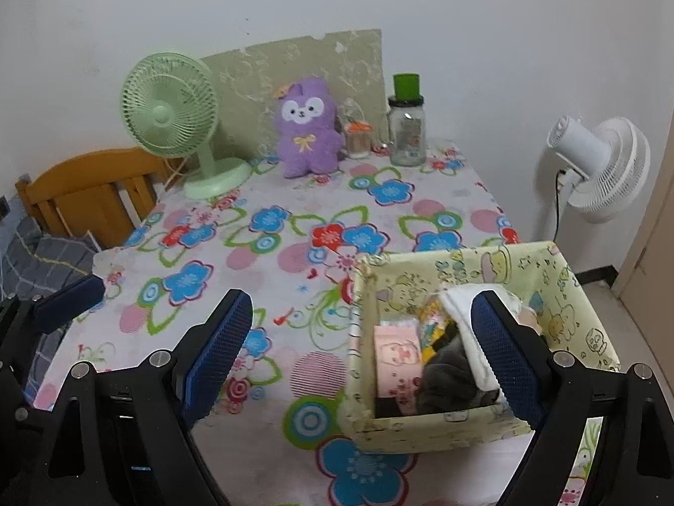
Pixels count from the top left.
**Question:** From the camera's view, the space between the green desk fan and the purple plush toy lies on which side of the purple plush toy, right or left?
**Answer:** left

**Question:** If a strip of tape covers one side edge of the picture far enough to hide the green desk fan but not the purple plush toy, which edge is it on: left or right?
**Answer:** left

